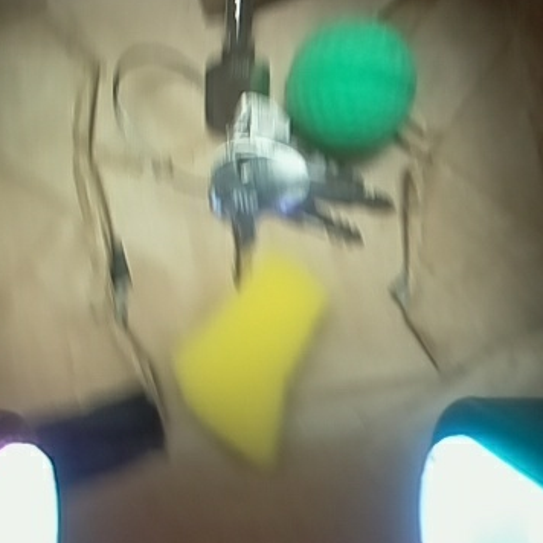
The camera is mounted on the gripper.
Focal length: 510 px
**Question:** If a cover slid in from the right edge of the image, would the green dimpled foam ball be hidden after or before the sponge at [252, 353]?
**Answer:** before

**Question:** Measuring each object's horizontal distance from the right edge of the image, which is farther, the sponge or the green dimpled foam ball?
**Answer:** the sponge

